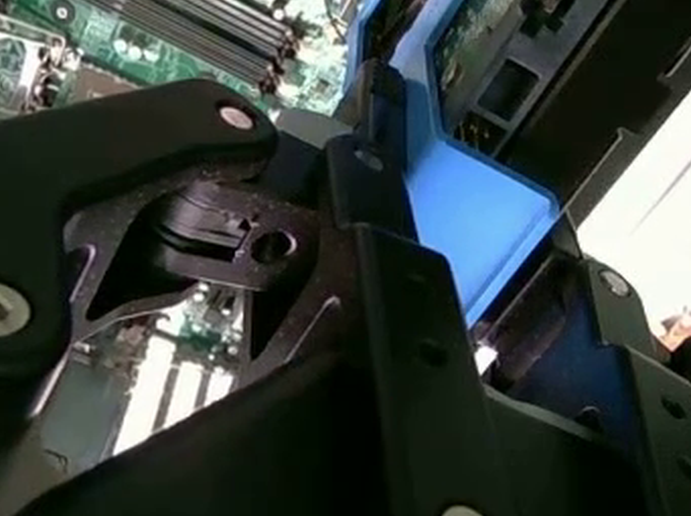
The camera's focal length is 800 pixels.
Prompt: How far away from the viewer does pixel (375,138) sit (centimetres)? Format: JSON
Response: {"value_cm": 13.5}

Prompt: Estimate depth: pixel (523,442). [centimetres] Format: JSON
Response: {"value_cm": 8.8}

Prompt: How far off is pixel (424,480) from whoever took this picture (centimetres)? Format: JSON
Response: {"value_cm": 6.9}

